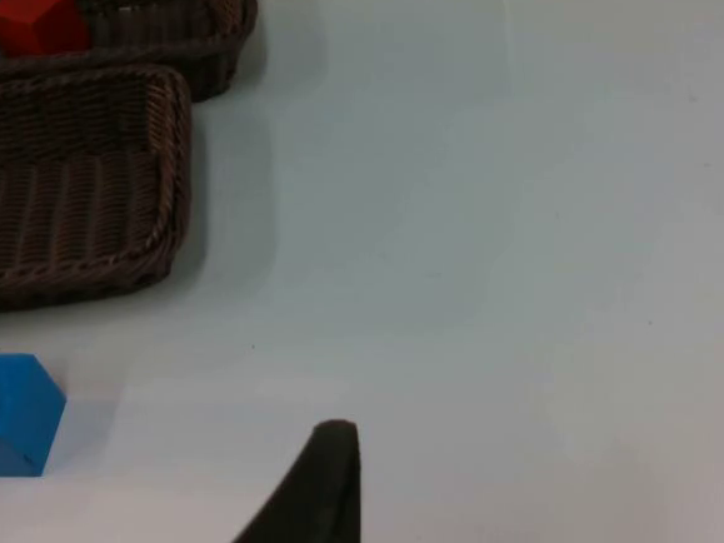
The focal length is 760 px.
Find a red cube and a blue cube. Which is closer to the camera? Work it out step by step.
Red cube: pixel (40, 18), depth ≈ 58.4 cm
Blue cube: pixel (23, 411), depth ≈ 39.8 cm
Comparison: 39.8 < 58.4
Closer to the camera: blue cube
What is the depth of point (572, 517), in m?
0.39
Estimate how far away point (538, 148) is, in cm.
56.5
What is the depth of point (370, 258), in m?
0.50
